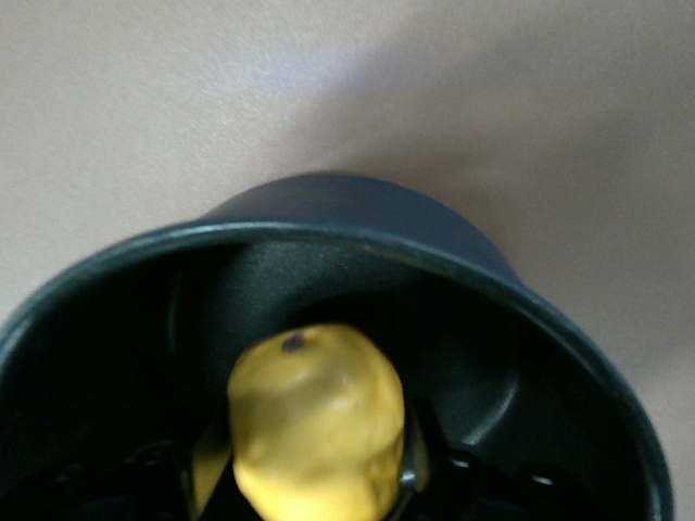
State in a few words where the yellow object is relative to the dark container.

Inside the dark container

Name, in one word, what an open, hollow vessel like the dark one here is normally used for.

Holding

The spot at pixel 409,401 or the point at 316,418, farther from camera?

Of the spot at pixel 409,401 and the point at 316,418, the more distant from the viewpoint is the spot at pixel 409,401.

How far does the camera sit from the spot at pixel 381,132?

The spot at pixel 381,132 has a depth from the camera of 148 mm.

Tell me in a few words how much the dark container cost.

Can't tell from the photo

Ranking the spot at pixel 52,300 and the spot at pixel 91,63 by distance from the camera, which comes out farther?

Between the spot at pixel 52,300 and the spot at pixel 91,63, the more distant from the lens is the spot at pixel 91,63.

